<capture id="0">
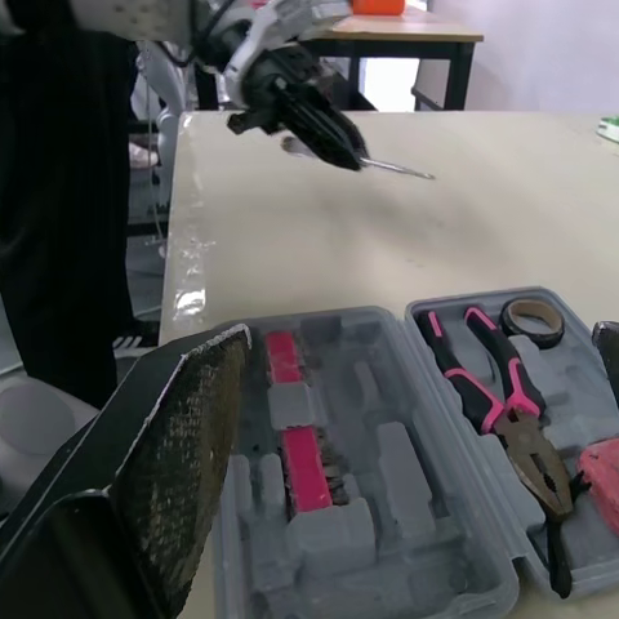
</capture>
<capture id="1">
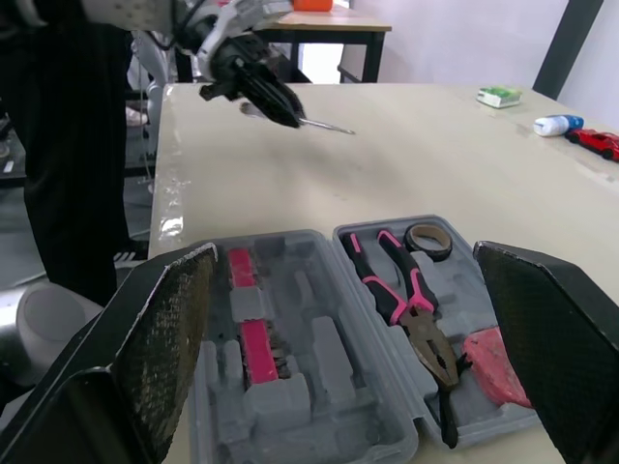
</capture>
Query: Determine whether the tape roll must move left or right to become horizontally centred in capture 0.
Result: left
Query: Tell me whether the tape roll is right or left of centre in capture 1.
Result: right
